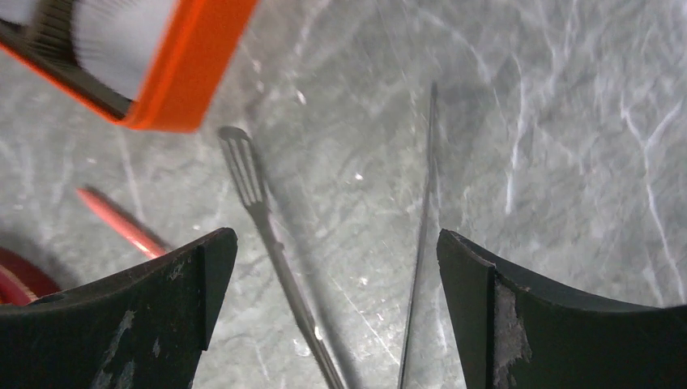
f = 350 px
distance camera the spot at (292, 279) Answer: Maybe 26.0 centimeters.
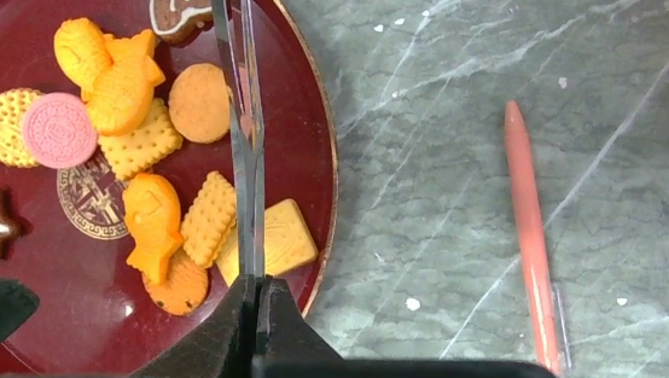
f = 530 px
distance camera the spot at (89, 56) Answer: Maybe 29.3 centimeters.
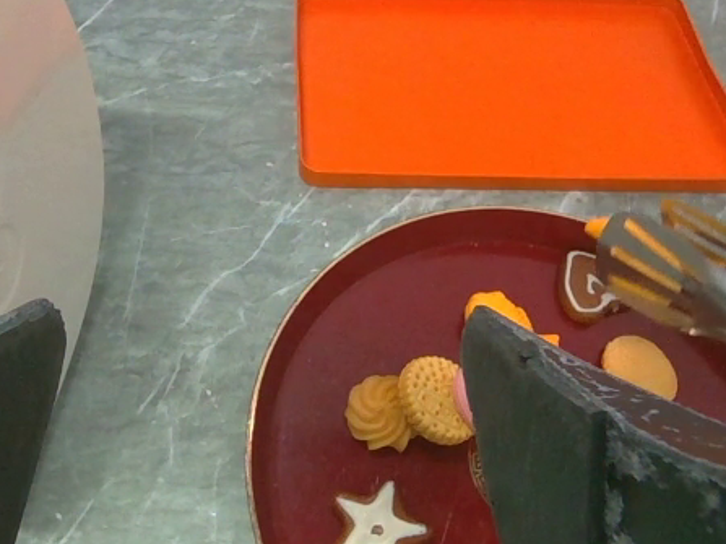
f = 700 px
distance camera the spot at (444, 369) Answer: Maybe 38.6 centimeters.
